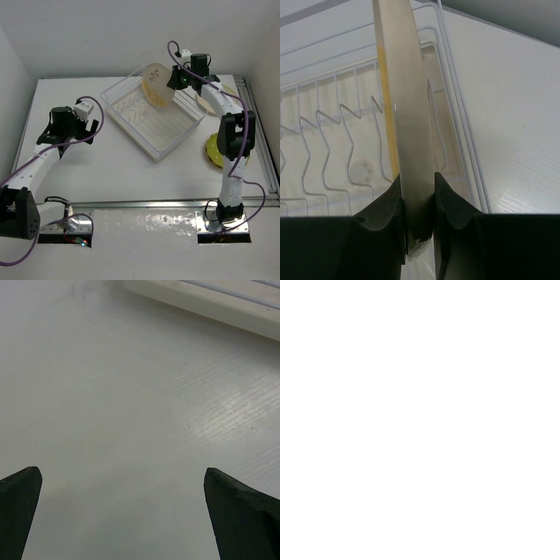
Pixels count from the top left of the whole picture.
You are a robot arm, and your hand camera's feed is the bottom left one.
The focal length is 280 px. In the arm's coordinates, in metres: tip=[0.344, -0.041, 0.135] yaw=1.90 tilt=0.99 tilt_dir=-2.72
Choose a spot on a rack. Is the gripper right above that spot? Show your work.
Rack: pixel (243, 301)
Spot straight below the gripper: (145, 471)
Error right in the image ≈ 0.093 m
Error up in the image ≈ 0.146 m
Image right, in the arm's axes = (cos(yaw), sin(yaw)) = (cos(1.90), sin(1.90)) = (-0.323, 0.946)
Image up, in the arm's axes = (-sin(yaw), cos(yaw)) = (-0.946, -0.323)
Move = error right × image right + error up × image up = 0.093 × (-0.323, 0.946) + 0.146 × (-0.946, -0.323) = (-0.168, 0.041) m
New position = tip + move = (0.344, -0.041) + (-0.168, 0.041) = (0.176, 0.000) m
Distance to move = √((-0.168)² + 0.041²) = 0.173 m
Lined up (within 0.02 m)? 0.173 ≥ 0.02, so no
